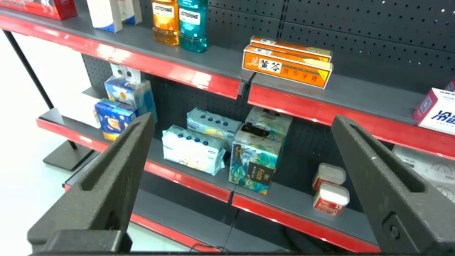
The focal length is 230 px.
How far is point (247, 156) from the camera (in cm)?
65.9
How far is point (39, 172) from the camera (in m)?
1.263
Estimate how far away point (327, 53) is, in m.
0.525
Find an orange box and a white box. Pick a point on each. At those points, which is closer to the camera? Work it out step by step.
Orange box: at (306, 70), depth ≈ 48.6 cm
White box: at (102, 22), depth ≈ 61.2 cm
Depths: 48.6 < 61.2
Closer: orange box
